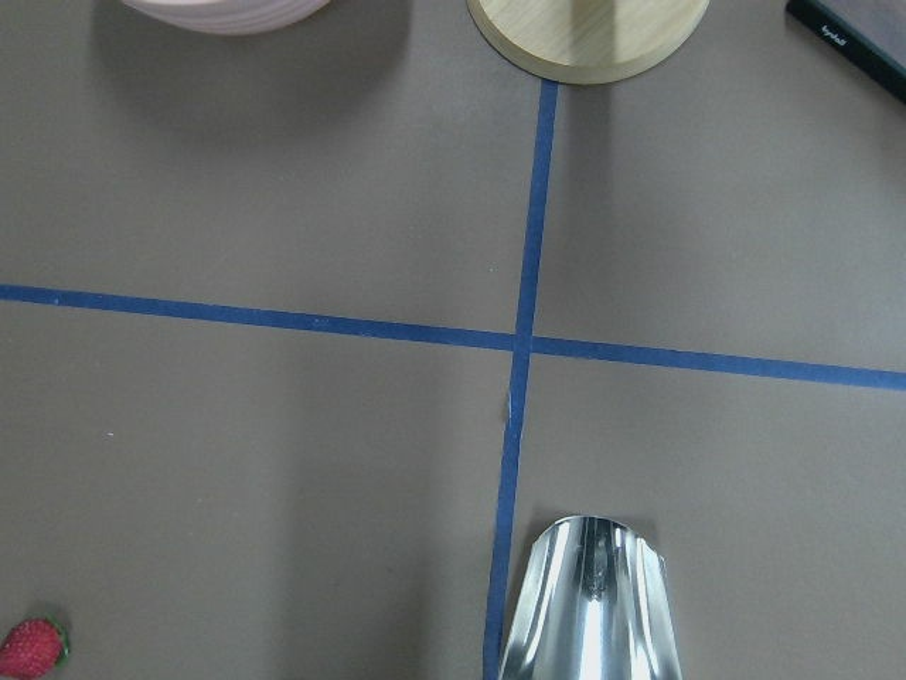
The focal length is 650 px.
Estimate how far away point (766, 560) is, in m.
0.364
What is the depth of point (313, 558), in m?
0.381
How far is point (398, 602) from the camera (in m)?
0.376
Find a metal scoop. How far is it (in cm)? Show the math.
Position in the image: (592, 609)
Edges: (520, 597), (666, 597)
Apparent size = 666 − 520 = 146 px
Real size ≈ 7.8 cm
Distance = focal length × real size / apparent size = 650 × 7.8 / 146 = 34.7 cm
